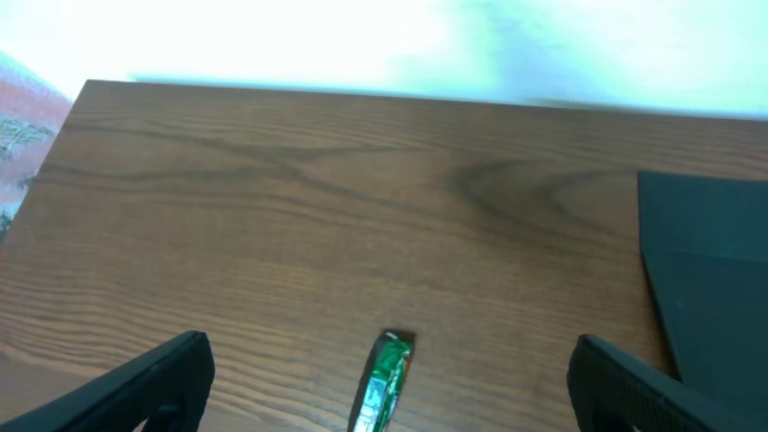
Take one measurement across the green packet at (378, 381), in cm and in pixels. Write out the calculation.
Real size ≈ 3.5 cm
Edges: (362, 376), (401, 389)
Size in the image = √((401 - 362)² + (389 - 376)²) = 41 px
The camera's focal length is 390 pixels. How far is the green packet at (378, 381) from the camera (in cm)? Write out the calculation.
Distance = focal length · real size / size in the image = 390 · 3.5 / 41 = 33.3 cm
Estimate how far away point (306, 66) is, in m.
0.46
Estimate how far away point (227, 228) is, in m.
0.42
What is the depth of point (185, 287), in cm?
40.3
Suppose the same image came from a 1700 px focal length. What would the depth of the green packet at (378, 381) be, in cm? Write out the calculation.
Distance = focal length · real size / size in the image = 1700 · 3.5 / 41 = 145.1 cm
